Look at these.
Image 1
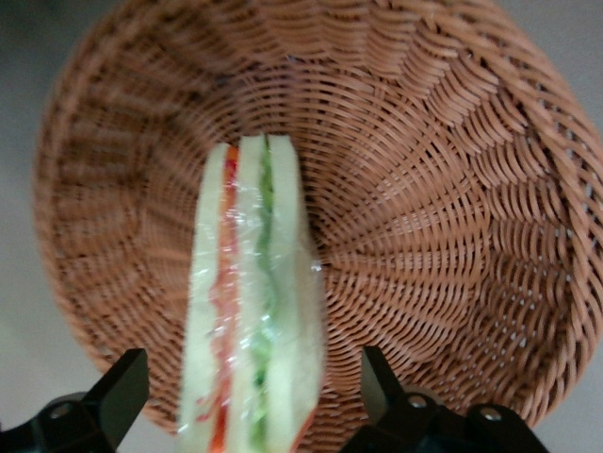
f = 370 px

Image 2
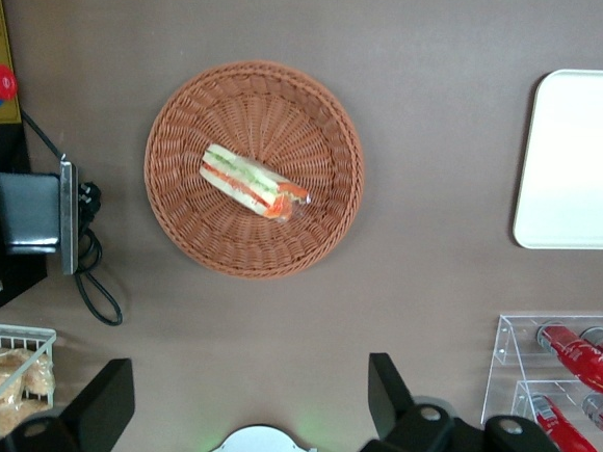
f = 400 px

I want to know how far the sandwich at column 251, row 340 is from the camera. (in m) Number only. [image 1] 0.15
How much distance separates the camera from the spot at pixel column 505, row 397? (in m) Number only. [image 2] 0.70
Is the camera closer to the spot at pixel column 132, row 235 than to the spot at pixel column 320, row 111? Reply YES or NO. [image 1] NO
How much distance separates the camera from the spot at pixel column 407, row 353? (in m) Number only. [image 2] 0.67
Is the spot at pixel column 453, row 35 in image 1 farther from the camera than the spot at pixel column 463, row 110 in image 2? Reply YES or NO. NO
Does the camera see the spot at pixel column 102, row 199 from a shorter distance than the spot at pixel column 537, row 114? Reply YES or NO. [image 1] NO
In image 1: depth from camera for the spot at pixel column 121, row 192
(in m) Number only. 0.22
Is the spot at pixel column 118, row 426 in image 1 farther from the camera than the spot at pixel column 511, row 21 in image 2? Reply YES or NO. NO
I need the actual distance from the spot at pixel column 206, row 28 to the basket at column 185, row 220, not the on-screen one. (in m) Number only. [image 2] 0.26
